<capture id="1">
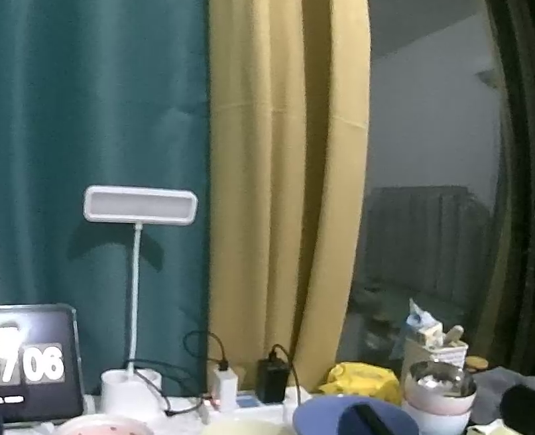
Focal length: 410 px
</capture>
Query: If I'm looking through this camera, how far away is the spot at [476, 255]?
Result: About 1422 millimeters.
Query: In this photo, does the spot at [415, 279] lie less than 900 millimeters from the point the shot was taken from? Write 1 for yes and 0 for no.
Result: 0
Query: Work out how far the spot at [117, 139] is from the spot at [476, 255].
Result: About 1356 millimeters.
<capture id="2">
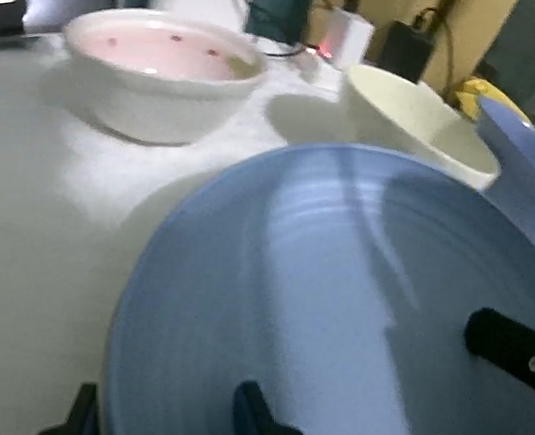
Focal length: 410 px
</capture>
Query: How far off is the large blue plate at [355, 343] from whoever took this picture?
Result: About 155 millimeters.
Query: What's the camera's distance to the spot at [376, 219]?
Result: About 191 millimeters.
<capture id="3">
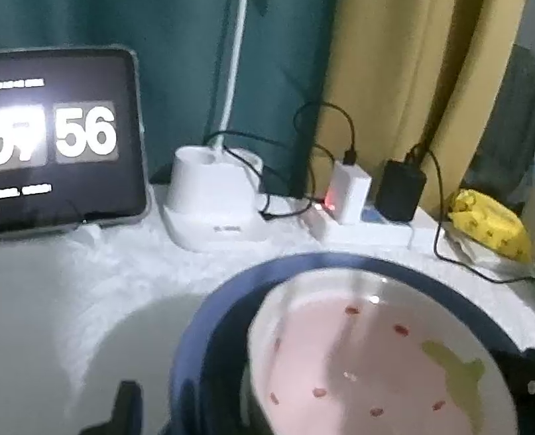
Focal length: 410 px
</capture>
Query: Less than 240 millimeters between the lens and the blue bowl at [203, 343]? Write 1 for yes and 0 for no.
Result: 1
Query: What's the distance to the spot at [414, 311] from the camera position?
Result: About 183 millimeters.
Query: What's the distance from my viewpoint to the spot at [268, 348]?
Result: About 143 millimeters.
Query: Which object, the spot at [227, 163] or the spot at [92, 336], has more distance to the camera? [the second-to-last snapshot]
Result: The spot at [227, 163].
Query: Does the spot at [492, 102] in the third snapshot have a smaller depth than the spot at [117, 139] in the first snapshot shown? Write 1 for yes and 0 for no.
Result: 1
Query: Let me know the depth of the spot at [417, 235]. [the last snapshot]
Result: About 489 millimeters.
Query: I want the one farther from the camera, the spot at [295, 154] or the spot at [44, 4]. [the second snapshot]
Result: The spot at [44, 4].
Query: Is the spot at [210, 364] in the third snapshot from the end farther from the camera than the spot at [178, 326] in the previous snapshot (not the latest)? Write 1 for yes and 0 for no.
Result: 1
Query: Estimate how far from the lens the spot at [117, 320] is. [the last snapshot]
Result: About 267 millimeters.
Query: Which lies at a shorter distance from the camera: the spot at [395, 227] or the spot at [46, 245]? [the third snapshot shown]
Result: The spot at [46, 245].
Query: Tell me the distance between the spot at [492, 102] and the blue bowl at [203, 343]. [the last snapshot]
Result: About 527 millimeters.
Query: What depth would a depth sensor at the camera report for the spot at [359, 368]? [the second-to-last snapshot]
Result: About 148 millimeters.
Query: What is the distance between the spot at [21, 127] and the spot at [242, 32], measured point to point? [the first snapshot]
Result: About 368 millimeters.
